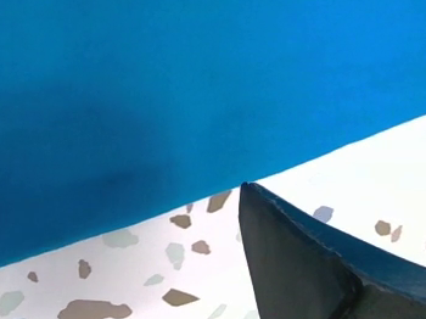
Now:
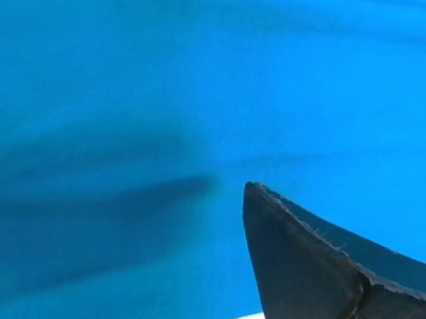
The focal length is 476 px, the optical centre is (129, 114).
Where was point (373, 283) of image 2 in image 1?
on the gripper
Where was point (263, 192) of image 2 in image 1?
on the gripper
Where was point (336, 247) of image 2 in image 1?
on the gripper
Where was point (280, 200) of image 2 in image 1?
on the gripper
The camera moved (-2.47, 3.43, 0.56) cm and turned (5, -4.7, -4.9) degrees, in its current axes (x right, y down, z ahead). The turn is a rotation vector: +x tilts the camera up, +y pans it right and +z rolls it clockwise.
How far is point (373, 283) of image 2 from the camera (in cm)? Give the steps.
Match in image 1: it moves with the camera, so can't triangulate
Depth ≈ 7.4 cm
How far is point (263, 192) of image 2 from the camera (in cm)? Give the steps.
Match in image 1: it moves with the camera, so can't triangulate
Depth ≈ 13.2 cm
